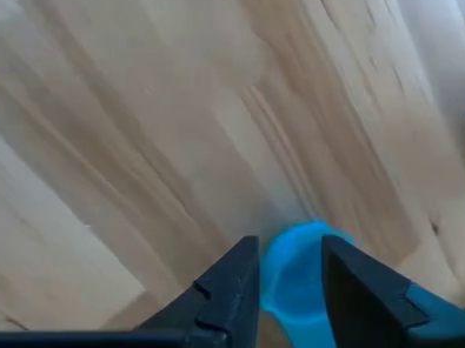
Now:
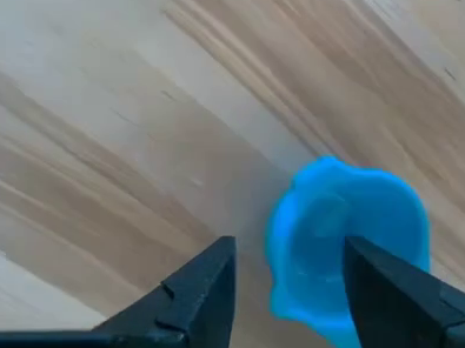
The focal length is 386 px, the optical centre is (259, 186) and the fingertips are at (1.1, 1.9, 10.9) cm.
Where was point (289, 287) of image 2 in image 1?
[276, 295]
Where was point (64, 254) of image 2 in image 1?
[137, 246]
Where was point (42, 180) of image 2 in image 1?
[138, 191]
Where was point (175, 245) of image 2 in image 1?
[207, 252]
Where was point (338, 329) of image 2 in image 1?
[302, 327]
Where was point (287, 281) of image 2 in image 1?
[277, 292]
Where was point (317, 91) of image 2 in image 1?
[318, 172]
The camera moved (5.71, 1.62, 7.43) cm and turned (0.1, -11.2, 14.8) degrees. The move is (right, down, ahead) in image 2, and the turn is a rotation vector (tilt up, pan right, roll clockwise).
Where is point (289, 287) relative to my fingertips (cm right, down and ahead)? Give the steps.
In image 1: (276, 295)
Lens distortion: small
With the camera's turn undone = (276, 295) rotated by (-0.1, 11.2, -14.8) degrees = (381, 281)
Shift in x = 381 − 289 = 92 px
Pixels from centre = 381 − 259 = 122 px
Depth = (focal length × move right − pixels from centre × move ahead) ÷ shift = (386 × 5.71 − 122 × 7.43) ÷ 92 = (2204.06 − 906.46) ÷ 92 = 1297.6 ÷ 92 = 14.1 cm
Right of the camera = (x − centre x) × depth ÷ focal length = (289 − 259) × 14.1 ÷ 386 = 1.1 cm
Down from the camera = (y − centre y) × depth ÷ focal length = (287 − 186) × 14.1 ÷ 386 = 3.7 cm
Offset = (right, down, depth) − fingertips = (1.1, 3.7, 14.1) − (1.1, 1.9, 10.9) = (0.0, 1.8, 3.2) cm
Would closing now pinch that exact spot? no
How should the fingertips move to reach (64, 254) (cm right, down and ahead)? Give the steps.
In image 1: (137, 246)
Lens distortion: small
With the camera's turn undone = (137, 246) rotated by (-0.1, 11.2, -14.8) degrees = (234, 263)
Shift in x = 234 − 64 = 170 px
Pixels from centre = 234 − 259 = -25 px
Depth = (focal length × move right − pixels from centre × move ahead) ÷ shift = (386 × 5.71 − (-25) × 7.43) ÷ 170 = (2204.06 − (-185.75)) ÷ 170 = 2389.81 ÷ 170 = 14.1 cm
Right of the camera = (x − centre x) × depth ÷ focal length = (64 − 259) × 14.1 ÷ 386 = -7.1 cm
Down from the camera = (y − centre y) × depth ÷ focal length = (254 − 186) × 14.1 ÷ 386 = 2.5 cm
Offset = (right, down, depth) − fingertips = (-7.1, 2.5, 14.1) − (1.1, 1.9, 10.9) = (-8.2, 0.6, 3.2) cm
Would closing now pinch that exact spot? no
